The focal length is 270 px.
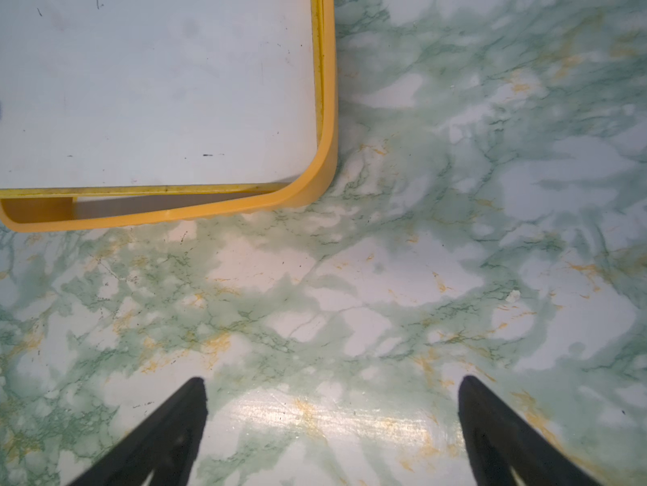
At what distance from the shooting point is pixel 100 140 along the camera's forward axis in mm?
187

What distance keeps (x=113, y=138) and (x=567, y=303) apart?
339mm

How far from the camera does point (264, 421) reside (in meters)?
0.241

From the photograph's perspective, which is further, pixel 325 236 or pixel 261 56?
pixel 325 236

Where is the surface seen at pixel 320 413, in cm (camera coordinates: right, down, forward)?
(-0.2, 13.3, 23.0)

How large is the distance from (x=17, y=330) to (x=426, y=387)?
18.12 inches

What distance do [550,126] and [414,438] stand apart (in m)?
0.249

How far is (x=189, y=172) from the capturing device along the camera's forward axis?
0.184 meters

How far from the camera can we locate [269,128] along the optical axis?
0.185m

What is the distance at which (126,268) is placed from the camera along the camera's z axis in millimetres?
296

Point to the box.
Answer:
[174,214]

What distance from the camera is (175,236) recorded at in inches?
11.25

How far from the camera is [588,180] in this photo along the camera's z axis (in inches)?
7.97

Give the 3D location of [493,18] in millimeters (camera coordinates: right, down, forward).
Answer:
(146, -180, 231)

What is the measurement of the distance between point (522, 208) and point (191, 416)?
0.245 meters

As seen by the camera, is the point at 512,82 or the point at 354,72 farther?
the point at 354,72

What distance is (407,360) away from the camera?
219 millimetres

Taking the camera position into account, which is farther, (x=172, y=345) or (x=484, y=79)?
(x=172, y=345)
